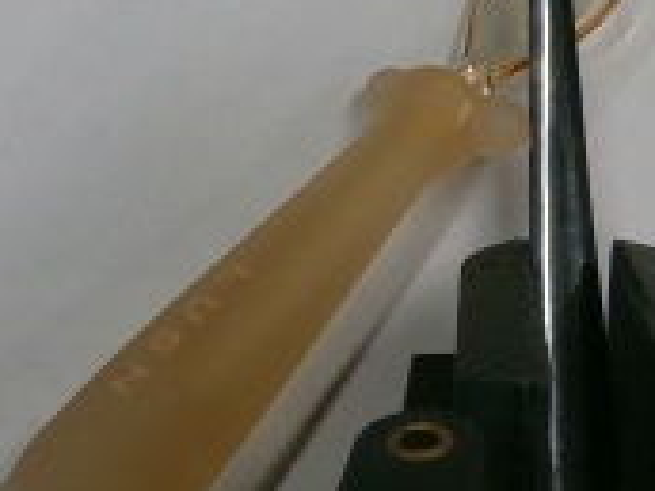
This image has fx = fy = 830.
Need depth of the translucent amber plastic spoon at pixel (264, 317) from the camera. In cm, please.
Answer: 10.2 cm
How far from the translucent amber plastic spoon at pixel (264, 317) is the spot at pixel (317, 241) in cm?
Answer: 1.3 cm
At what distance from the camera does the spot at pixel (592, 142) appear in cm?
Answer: 12.6 cm
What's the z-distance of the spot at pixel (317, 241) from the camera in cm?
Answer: 10.8 cm
